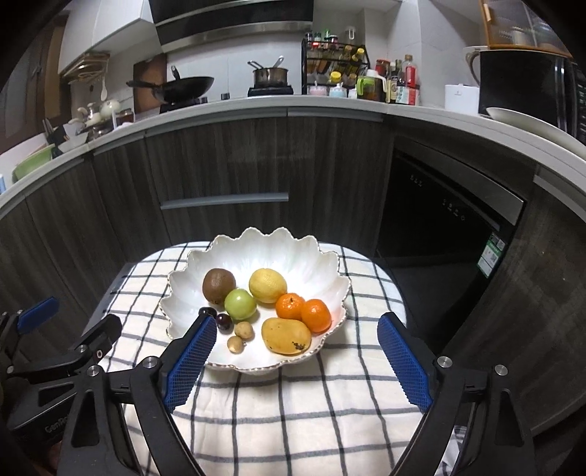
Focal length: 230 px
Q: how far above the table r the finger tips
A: The tips are 18.6 cm up.
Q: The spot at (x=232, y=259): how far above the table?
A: Its height is 3.0 cm.
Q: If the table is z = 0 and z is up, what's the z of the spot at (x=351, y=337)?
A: Its height is 0.0 cm.
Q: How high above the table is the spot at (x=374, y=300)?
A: It's 0.0 cm up.
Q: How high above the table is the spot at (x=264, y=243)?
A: It's 4.7 cm up.
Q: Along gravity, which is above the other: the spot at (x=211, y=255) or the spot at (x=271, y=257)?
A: The spot at (x=211, y=255) is higher.
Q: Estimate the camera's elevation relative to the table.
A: The camera is at 29.2 cm.
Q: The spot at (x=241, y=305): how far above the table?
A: Its height is 4.3 cm.
